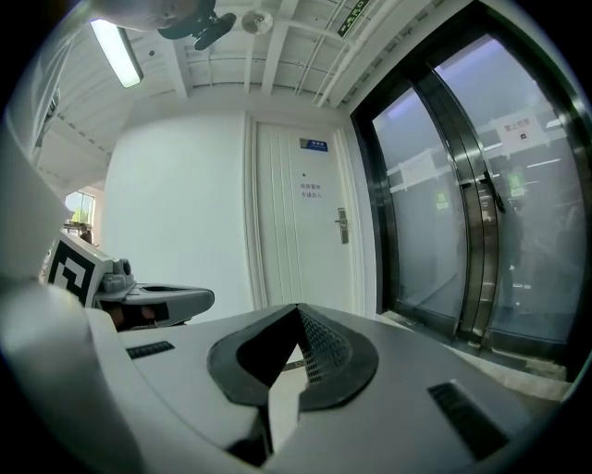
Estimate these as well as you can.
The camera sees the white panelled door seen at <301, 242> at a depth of 112.0cm.
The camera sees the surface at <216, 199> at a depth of 90.4cm.
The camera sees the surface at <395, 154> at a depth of 105.2cm.
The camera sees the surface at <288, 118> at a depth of 110.2cm.
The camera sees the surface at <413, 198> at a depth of 97.6cm.
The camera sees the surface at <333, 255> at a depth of 120.1cm.
